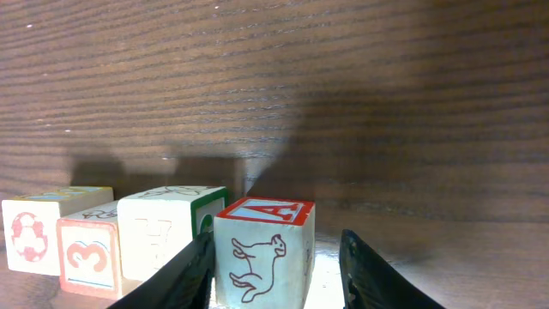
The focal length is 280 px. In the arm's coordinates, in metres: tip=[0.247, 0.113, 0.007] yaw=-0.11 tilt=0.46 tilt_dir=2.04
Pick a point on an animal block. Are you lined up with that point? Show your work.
Animal block: pixel (166, 214)
Spot straight below the gripper: (271, 255)
Gap right in the image ≈ -0.033 m
Gap up in the image ≈ 0.014 m
Image right, in the arm's axes = (cos(yaw), sin(yaw)) = (cos(-0.11), sin(-0.11)) = (0.994, -0.110)
Image up, in the arm's axes = (-sin(yaw), cos(yaw)) = (0.110, 0.994)
Move = gap right · image right + gap up · image up = -0.033 · (0.994, -0.110) + 0.014 · (0.110, 0.994) = (-0.031, 0.018) m
New position = tip + move = (0.247, 0.113) + (-0.031, 0.018) = (0.216, 0.131) m
Length of the move = √((-0.031)² + 0.018²) = 0.036 m
Lined up (within 0.02 m)? 0.036 ≥ 0.02, so no
